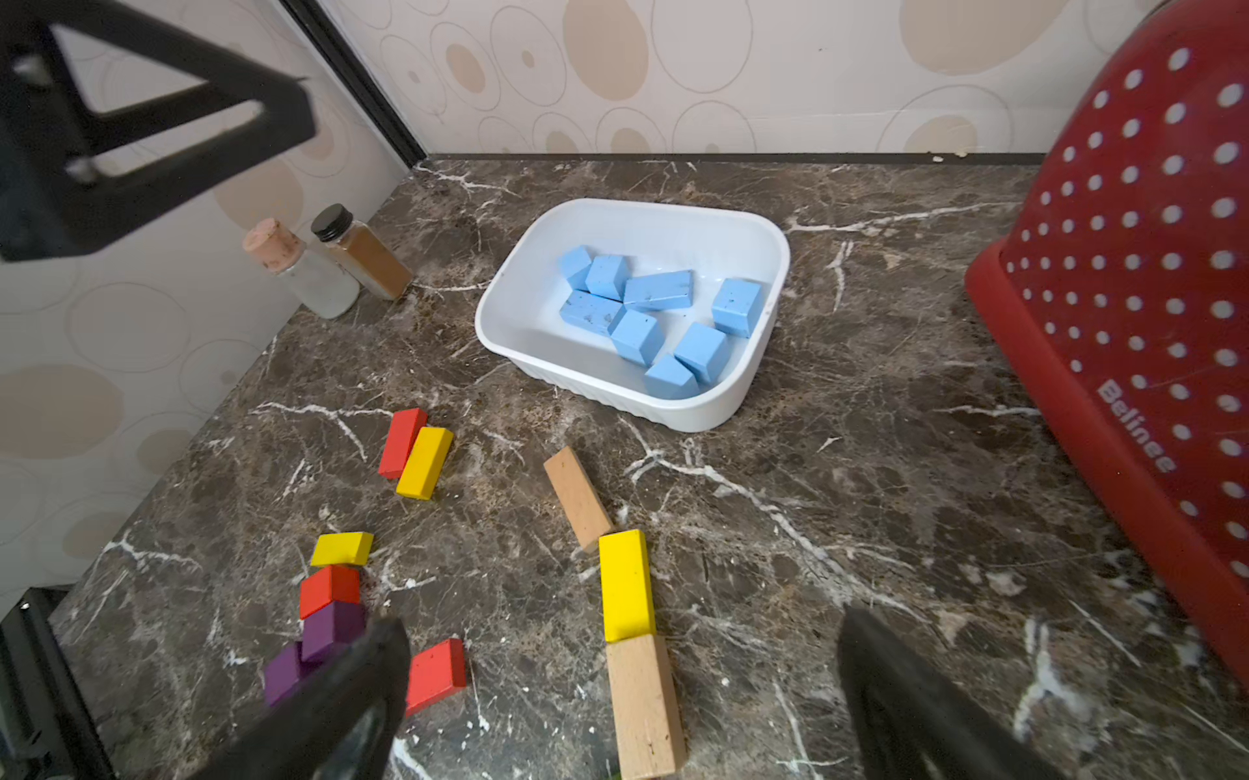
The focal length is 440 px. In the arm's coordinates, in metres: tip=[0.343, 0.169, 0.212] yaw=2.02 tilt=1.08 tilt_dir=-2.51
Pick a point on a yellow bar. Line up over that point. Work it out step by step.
Yellow bar: at (622, 548)
Going straight down, the gripper lands at: (732, 675)
Gap right in the picture ≈ -0.063 m
Gap up in the picture ≈ 0.068 m
Picture right, in the arm's axes = (cos(yaw), sin(yaw)) = (cos(2.02), sin(2.02)) = (-0.434, 0.901)
Picture up, in the arm's axes = (-sin(yaw), cos(yaw)) = (-0.901, -0.434)
Move = gap right × picture right + gap up × picture up = -0.063 × (-0.434, 0.901) + 0.068 × (-0.901, -0.434) = (-0.034, -0.086) m
New position = tip + move = (0.343, 0.169) + (-0.034, -0.086) = (0.309, 0.083) m
Length of the move = √((-0.034)² + (-0.086)²) = 0.092 m
Lined up before the move (within 0.02 m)? 0.092 ≥ 0.02, so no
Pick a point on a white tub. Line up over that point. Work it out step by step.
White tub: at (713, 242)
Going straight down, the gripper lands at: (732, 675)
Gap right in the picture ≈ 0.027 m (measured parallel to the ground, though from here the point appears left of the landing spot)
Gap up in the picture ≈ 0.287 m
Picture right, in the arm's axes = (cos(yaw), sin(yaw)) = (cos(2.02), sin(2.02)) = (-0.434, 0.901)
Picture up, in the arm's axes = (-sin(yaw), cos(yaw)) = (-0.901, -0.434)
Move = gap right × picture right + gap up × picture up = 0.027 × (-0.434, 0.901) + 0.287 × (-0.901, -0.434) = (-0.270, -0.100) m
New position = tip + move = (0.343, 0.169) + (-0.270, -0.100) = (0.073, 0.069) m
Length of the move = √((-0.270)² + (-0.100)²) = 0.288 m
Lined up before the move (within 0.02 m)? 0.288 ≥ 0.02, so no
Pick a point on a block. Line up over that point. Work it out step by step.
Block: at (423, 469)
Going straight down, the gripper lands at: (732, 675)
Gap right in the picture ≈ -0.247 m
Gap up in the picture ≈ 0.144 m
Picture right, in the arm's axes = (cos(yaw), sin(yaw)) = (cos(2.02), sin(2.02)) = (-0.434, 0.901)
Picture up, in the arm's axes = (-sin(yaw), cos(yaw)) = (-0.901, -0.434)
Move = gap right × picture right + gap up × picture up = -0.247 × (-0.434, 0.901) + 0.144 × (-0.901, -0.434) = (-0.023, -0.285) m
New position = tip + move = (0.343, 0.169) + (-0.023, -0.285) = (0.320, -0.116) m
Length of the move = √((-0.023)² + (-0.285)²) = 0.286 m
Lined up before the move (within 0.02 m)? 0.286 ≥ 0.02, so no
